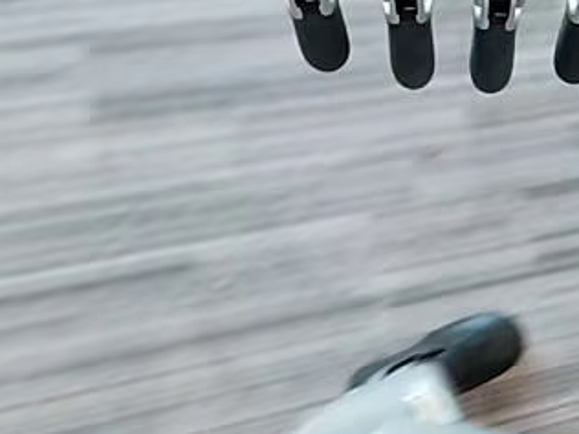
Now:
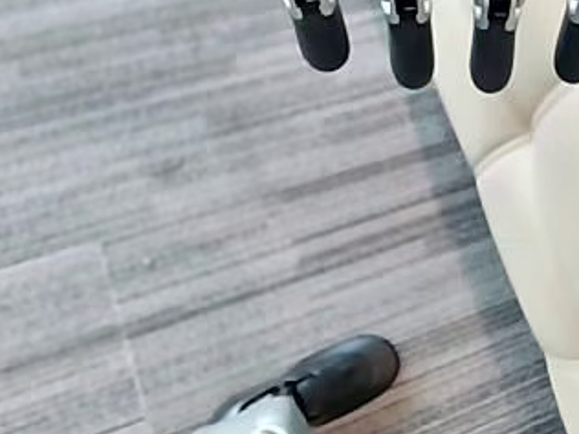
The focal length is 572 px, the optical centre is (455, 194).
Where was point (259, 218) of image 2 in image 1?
[497, 211]
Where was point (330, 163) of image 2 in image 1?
[565, 167]
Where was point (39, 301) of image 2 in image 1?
[302, 260]
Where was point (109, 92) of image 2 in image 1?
[373, 72]
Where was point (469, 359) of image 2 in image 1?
out of view
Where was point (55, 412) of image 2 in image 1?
[309, 366]
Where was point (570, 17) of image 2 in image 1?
on the gripper
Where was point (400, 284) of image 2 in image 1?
out of view
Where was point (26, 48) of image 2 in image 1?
hidden
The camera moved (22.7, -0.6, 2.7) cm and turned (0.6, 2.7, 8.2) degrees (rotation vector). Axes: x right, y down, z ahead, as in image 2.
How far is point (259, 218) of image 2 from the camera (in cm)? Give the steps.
Match in image 1: (497, 211)
Lens distortion: small
Without the rotation = (497, 211) rotated by (-0.6, -2.7, -8.2) degrees = (472, 213)
Parallax in x = 472 − 259 = 213 px
Pixels from centre = 472 − 455 = 17 px
Depth = (focal length × move right − pixels from centre × move ahead) ÷ parallax = (572 × 22.7 − 17 × 2.7) ÷ 213 = (12984.4 − 45.9) ÷ 213 = 12938.5 ÷ 213 = 60.7 cm
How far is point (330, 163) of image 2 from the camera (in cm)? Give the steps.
Match in image 1: (565, 167)
Lens distortion: small
Without the rotation = (565, 167) rotated by (-0.6, -2.7, -8.2) degrees = (533, 160)
Parallax in x = 533 − 330 = 203 px
Pixels from centre = 533 − 455 = 78 px
Depth = (focal length × move right − pixels from centre × move ahead) ÷ parallax = (572 × 22.7 − 78 × 2.7) ÷ 203 = (12984.4 − 210.6) ÷ 203 = 12773.8 ÷ 203 = 62.9 cm
